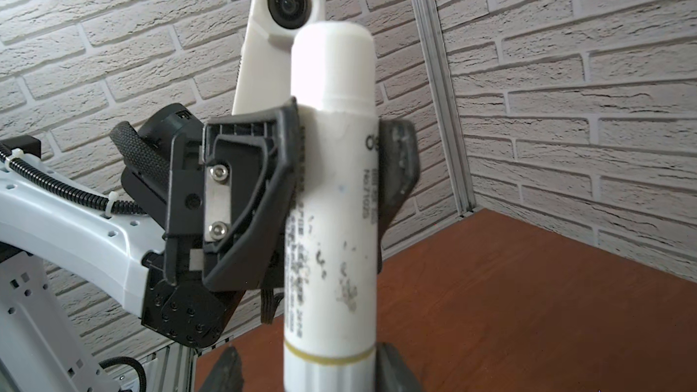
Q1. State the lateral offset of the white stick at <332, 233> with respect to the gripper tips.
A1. 0.7 cm right.

